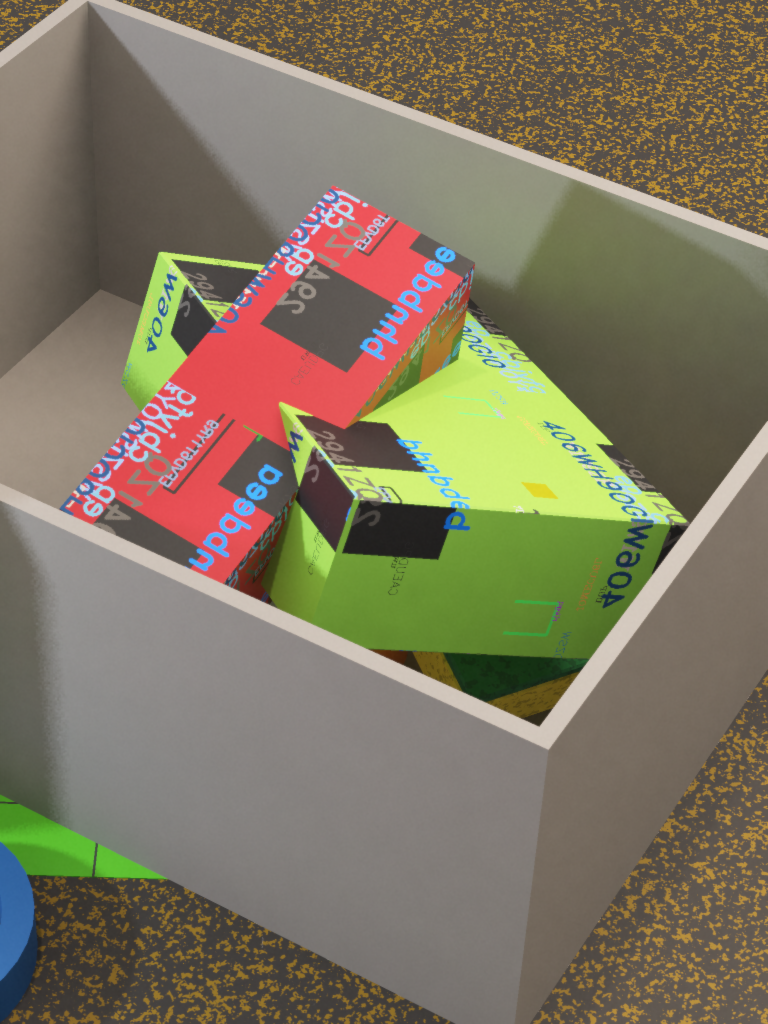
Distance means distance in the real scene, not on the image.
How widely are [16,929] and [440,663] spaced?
21.0 cm

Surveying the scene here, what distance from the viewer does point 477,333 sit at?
1.118 meters

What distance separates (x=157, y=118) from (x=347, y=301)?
0.235 metres

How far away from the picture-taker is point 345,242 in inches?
40.45

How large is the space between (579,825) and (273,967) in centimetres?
14.4

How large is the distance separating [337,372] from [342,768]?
0.530 feet

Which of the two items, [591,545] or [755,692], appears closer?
[591,545]

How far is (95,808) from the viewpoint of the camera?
102.5cm

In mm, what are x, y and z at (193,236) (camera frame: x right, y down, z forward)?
(-91, -132, 1239)

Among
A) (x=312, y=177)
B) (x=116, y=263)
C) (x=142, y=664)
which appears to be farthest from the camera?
(x=116, y=263)

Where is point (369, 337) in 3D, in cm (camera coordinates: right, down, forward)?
(-0.6, -6.8, 100.4)

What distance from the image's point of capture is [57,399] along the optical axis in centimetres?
123.3

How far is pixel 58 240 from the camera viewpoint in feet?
4.075

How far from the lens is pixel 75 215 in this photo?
4.092ft

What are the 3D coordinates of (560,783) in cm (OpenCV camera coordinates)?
(6.1, 9.3, 88.8)

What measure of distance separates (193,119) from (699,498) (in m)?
0.290

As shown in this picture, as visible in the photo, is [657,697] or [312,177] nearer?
[657,697]

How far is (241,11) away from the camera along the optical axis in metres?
1.497

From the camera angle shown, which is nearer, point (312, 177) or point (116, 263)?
point (312, 177)

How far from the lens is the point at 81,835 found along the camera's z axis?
1.042 meters

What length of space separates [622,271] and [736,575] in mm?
171

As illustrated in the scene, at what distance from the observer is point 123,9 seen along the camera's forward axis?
1.179m

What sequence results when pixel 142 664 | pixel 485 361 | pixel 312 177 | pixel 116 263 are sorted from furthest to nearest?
pixel 116 263 → pixel 312 177 → pixel 485 361 → pixel 142 664
